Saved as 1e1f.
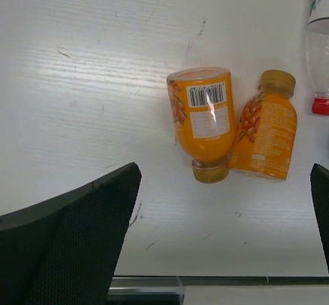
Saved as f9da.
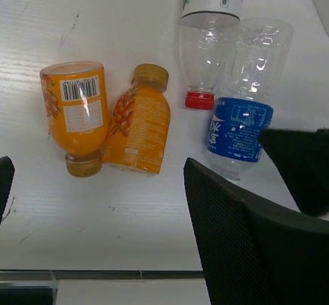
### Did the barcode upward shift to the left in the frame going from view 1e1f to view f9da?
Yes

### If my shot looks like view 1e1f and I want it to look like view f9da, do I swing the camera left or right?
Right

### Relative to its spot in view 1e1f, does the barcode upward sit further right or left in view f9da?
Left

